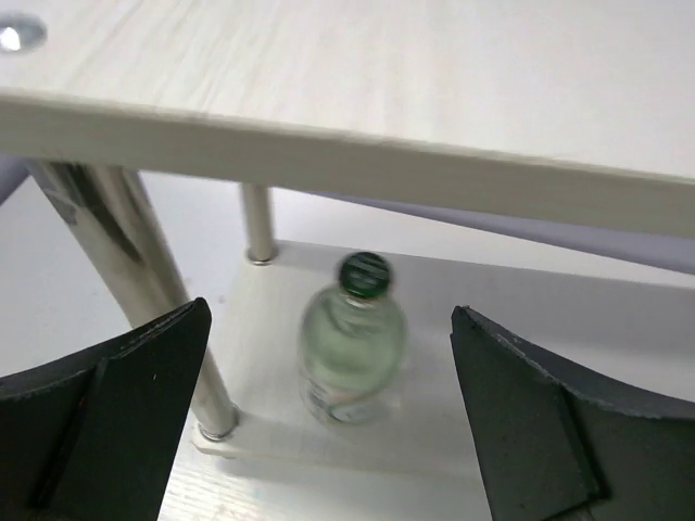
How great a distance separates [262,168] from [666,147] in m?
0.08

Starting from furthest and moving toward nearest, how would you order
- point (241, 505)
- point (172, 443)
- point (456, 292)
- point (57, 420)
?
1. point (456, 292)
2. point (241, 505)
3. point (172, 443)
4. point (57, 420)

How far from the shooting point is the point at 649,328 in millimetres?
392

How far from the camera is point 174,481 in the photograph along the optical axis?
0.34 meters

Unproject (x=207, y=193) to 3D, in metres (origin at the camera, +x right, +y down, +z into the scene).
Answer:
(-0.173, -0.087, 0.532)

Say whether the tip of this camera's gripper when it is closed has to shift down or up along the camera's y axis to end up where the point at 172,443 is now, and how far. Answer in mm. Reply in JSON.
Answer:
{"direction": "down", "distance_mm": 34}

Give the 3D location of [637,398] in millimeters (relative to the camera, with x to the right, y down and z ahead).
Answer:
(50, 23, 72)

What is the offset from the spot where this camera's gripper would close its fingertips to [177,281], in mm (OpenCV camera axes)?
(-60, -10, 17)

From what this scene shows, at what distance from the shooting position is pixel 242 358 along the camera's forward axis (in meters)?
0.34

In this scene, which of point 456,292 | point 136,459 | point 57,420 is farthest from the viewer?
point 456,292

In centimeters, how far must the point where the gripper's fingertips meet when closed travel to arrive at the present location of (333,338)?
7.8

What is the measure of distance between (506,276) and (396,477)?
0.21 meters

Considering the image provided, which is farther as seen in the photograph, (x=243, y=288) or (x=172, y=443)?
(x=243, y=288)

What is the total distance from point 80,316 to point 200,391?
26.7 centimetres

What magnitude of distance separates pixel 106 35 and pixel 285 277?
30.8cm

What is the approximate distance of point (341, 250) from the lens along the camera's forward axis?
41.7cm

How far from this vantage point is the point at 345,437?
1.031 ft

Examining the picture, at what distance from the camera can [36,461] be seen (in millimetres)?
68

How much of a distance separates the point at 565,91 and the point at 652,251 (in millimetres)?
529

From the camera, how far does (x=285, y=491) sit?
0.35m

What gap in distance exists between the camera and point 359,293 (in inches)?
7.71

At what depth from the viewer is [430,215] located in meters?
0.54

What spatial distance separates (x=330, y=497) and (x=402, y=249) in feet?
0.90

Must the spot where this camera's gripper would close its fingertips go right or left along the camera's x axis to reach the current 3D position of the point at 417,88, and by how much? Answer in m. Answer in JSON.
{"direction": "right", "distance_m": 0.021}

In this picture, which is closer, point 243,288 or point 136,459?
point 136,459

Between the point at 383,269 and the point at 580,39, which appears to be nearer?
the point at 580,39

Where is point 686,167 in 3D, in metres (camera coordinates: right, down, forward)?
(0.065, -0.018, 0.080)
